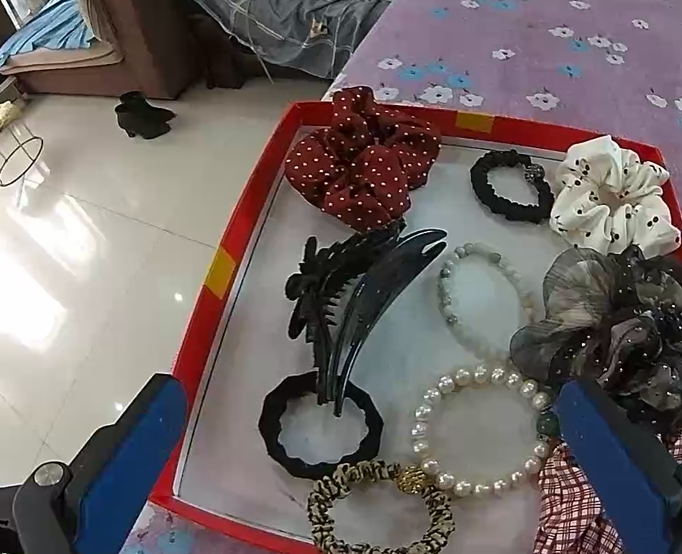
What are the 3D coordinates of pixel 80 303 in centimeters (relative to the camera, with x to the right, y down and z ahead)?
(-86.1, 10.0, 128.3)

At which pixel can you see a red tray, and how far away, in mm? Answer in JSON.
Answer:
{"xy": [227, 273], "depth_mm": 242}

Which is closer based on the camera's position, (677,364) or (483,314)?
(677,364)

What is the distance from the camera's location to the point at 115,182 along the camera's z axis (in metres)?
1.545

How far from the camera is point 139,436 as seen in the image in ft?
0.279

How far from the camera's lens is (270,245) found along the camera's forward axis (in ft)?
0.869

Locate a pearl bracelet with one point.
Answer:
(479, 432)

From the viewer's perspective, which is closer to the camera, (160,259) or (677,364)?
(677,364)

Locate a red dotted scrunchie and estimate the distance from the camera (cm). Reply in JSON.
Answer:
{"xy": [360, 162], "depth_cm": 25.7}

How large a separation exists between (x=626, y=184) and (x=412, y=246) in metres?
0.139

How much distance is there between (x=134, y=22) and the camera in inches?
52.64

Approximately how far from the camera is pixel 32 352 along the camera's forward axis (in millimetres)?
1229

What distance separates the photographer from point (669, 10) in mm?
378

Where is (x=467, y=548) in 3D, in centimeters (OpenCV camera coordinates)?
(5.5, 12.6, 17.0)

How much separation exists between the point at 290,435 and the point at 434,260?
4.81 inches

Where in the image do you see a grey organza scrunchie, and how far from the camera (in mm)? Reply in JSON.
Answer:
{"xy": [616, 331], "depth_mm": 163}

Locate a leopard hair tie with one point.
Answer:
(378,518)

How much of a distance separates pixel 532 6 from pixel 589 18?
69mm

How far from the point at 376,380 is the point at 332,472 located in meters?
0.051

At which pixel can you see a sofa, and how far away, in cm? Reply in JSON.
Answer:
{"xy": [312, 6], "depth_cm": 117.6}

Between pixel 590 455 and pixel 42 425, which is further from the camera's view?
pixel 42 425

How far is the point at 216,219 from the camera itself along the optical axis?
1.335m

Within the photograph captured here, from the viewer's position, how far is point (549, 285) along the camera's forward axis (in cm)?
20.1
